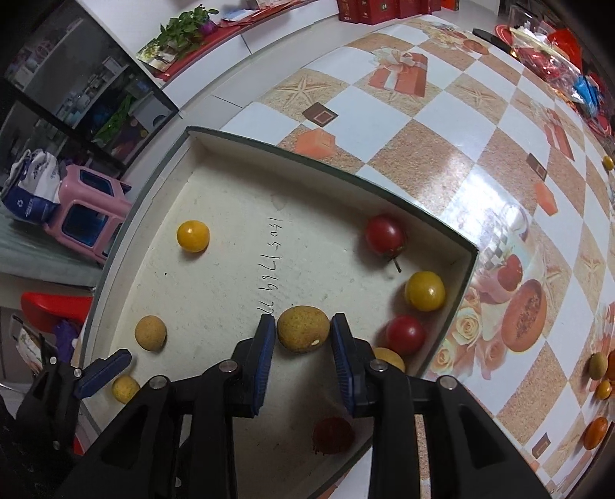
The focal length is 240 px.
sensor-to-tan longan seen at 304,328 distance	11 cm
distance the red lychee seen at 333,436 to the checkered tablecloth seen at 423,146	20 cm
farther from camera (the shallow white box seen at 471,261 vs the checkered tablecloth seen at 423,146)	the checkered tablecloth
